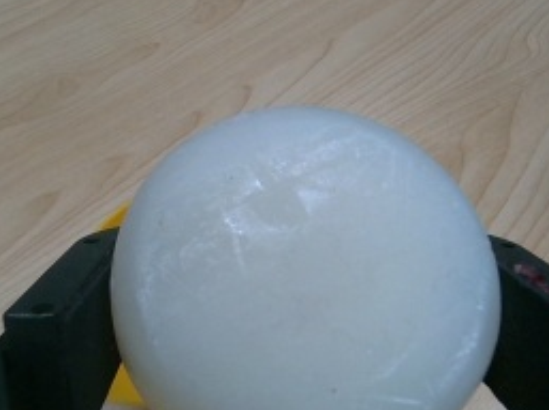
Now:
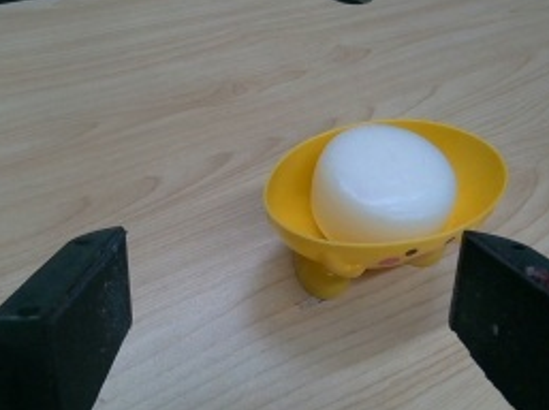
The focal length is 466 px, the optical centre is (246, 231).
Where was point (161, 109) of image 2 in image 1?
out of view
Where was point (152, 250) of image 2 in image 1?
out of view
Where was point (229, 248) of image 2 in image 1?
hidden
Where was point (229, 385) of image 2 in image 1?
out of view
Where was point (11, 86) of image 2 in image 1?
out of view
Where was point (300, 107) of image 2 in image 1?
[151, 102]
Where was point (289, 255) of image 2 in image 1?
hidden
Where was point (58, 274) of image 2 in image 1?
on the gripper
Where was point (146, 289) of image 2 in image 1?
out of view
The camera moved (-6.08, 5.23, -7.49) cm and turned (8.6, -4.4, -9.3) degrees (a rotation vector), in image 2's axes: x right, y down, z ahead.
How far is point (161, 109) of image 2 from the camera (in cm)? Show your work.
Match in image 1: out of view, so can't triangulate
Depth: about 32.1 cm
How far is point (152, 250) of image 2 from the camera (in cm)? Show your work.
Match in image 1: out of view, so can't triangulate
Depth: about 25.1 cm
